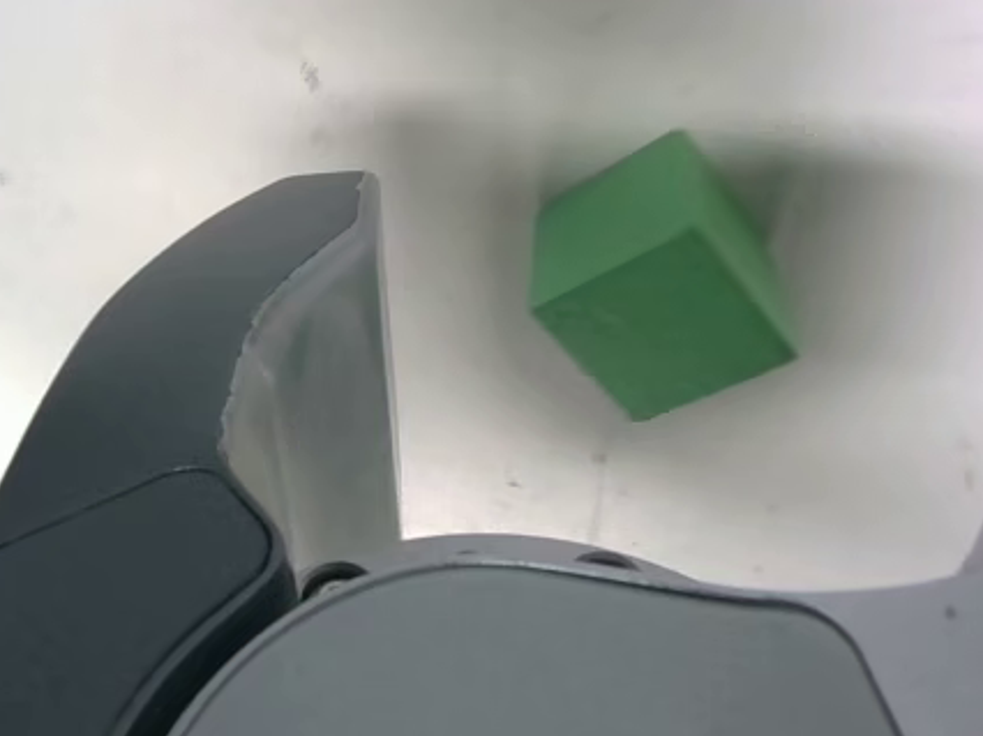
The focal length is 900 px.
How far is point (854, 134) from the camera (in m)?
0.193
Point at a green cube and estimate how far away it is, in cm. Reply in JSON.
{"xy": [658, 294], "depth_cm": 17.8}
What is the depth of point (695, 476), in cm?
26.5
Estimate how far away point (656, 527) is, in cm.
28.1
